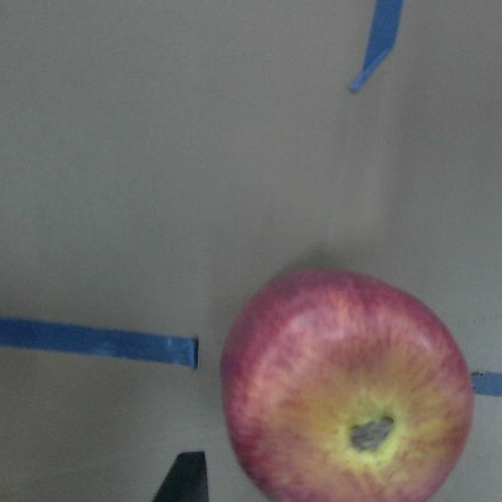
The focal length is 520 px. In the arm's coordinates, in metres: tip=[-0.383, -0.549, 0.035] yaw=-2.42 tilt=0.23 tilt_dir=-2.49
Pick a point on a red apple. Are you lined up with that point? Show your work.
Red apple: pixel (346, 379)
Going straight down, the gripper lands at: (363, 461)
Offset right in the picture: about -0.008 m
Offset up in the picture: about 0.031 m
Picture right, in the arm's axes = (cos(yaw), sin(yaw)) = (cos(-2.42), sin(-2.42)) = (-0.751, -0.661)
Picture up, in the arm's axes = (-sin(yaw), cos(yaw)) = (0.661, -0.751)
Move = offset right * picture right + offset up * picture up = -0.008 * (-0.751, -0.661) + 0.031 * (0.661, -0.751) = (0.026, -0.018) m
Target = tip + move = (-0.383, -0.549) + (0.026, -0.018) = (-0.357, -0.567) m
Distance to move = sqrt(0.026^2 + (-0.018)^2) = 0.032 m
Lined up (within 0.02 m)? 0.032 >= 0.02, so no
